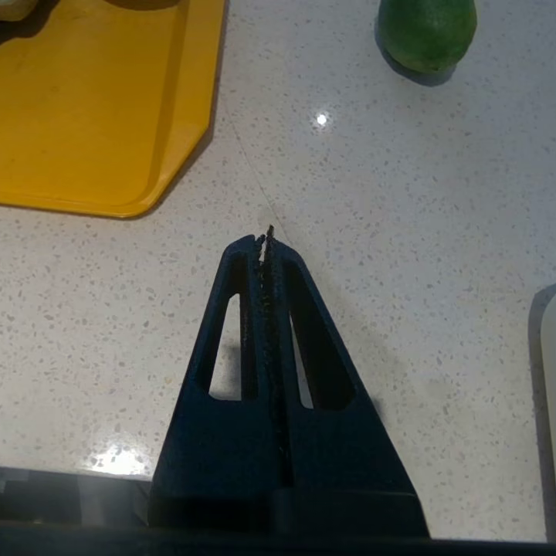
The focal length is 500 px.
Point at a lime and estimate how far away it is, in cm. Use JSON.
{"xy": [425, 32], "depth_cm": 35.0}
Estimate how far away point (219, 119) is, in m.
0.371
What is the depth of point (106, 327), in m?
0.324
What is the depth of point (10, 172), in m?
0.351
